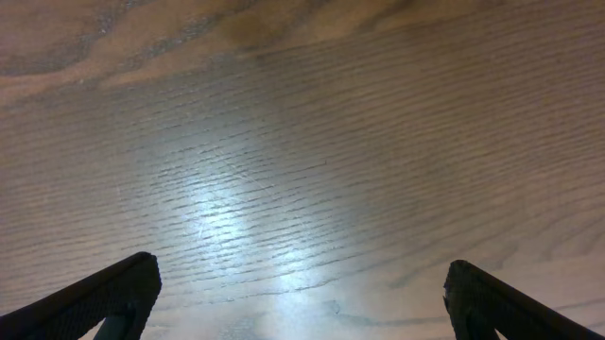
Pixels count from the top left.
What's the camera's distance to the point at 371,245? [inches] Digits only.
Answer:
8.4
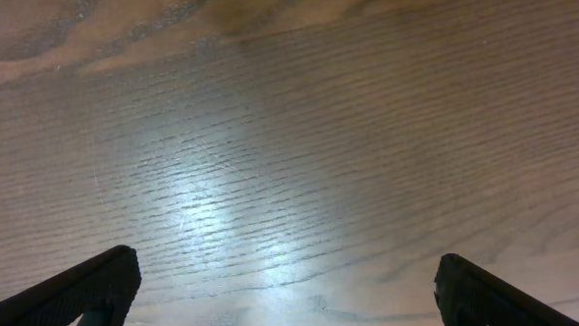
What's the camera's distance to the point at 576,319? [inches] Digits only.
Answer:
10.1
